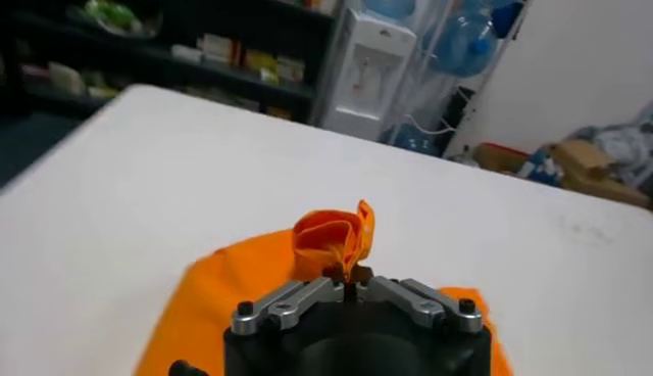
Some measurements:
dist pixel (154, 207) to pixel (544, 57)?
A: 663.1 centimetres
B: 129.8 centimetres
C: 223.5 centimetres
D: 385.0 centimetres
C
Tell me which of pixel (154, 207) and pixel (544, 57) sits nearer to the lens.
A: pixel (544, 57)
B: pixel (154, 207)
B
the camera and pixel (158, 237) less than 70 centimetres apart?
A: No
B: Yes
B
